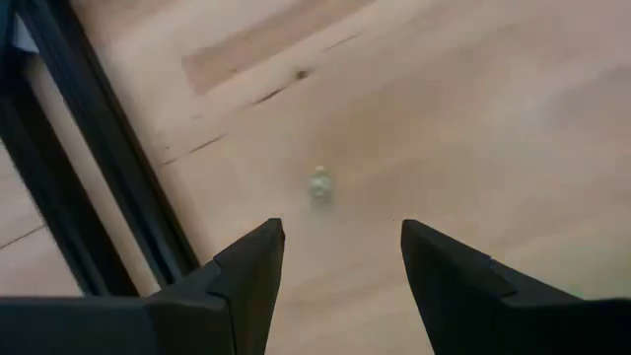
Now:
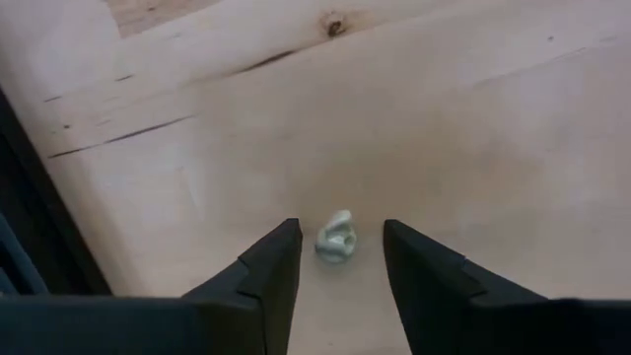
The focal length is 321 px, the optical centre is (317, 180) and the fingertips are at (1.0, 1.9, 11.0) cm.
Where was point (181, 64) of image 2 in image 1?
[225, 104]
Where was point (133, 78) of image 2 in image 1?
[201, 115]
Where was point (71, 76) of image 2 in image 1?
[170, 120]
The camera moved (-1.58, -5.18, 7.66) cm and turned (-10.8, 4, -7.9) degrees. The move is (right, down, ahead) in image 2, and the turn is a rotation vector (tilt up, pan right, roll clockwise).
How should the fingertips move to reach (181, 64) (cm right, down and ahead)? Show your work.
Match in image 1: (225, 104)
Lens distortion: small
Without the rotation = (225, 104) rotated by (10.8, -4, 7.9) degrees = (210, 19)
Disparity in y = 19 − 64 = -45 px
Pixels from centre = 19 − 180 = -161 px
Depth = (focal length × move down − pixels from centre × move ahead) / disparity = (321 × (-5.18) − (-161) × 7.66) / (-45) = (-1662.78 − (-1233.26)) / (-45) = -429.52 / (-45) = 9.5 cm
Right of the camera = (x − centre x) × depth / focal length = (181 − 317) × 9.5 / 321 = -4.0 cm
Down from the camera = (y − centre y) × depth / focal length = (64 − 180) × 9.5 / 321 = -3.4 cm
Offset = (right, down, depth) − fingertips = (-4.0, -3.4, 9.5) − (1.0, 1.9, 11.0) = (-5.0, -5.3, -1.5) cm
Would the fingertips close on that exact spot? no
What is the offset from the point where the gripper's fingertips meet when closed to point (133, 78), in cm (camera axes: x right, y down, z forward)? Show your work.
Match in image 1: (201, 115)
Lens distortion: small
Without the rotation = (201, 115) rotated by (10.8, -4, 7.9) degrees = (182, 27)
Disparity in y = 27 − 78 = -51 px
Pixels from centre = 27 − 180 = -153 px
Depth = (focal length × move down − pixels from centre × move ahead) / disparity = (321 × (-5.18) − (-153) × 7.66) / (-51) = (-1662.78 − (-1171.98)) / (-51) = -490.8 / (-51) = 9.6 cm
Right of the camera = (x − centre x) × depth / focal length = (133 − 317) × 9.6 / 321 = -5.5 cm
Down from the camera = (y − centre y) × depth / focal length = (78 − 180) × 9.6 / 321 = -3.1 cm
Offset = (right, down, depth) − fingertips = (-5.5, -3.1, 9.6) − (1.0, 1.9, 11.0) = (-6.5, -5.0, -1.4) cm
Would the fingertips close on that exact spot? no
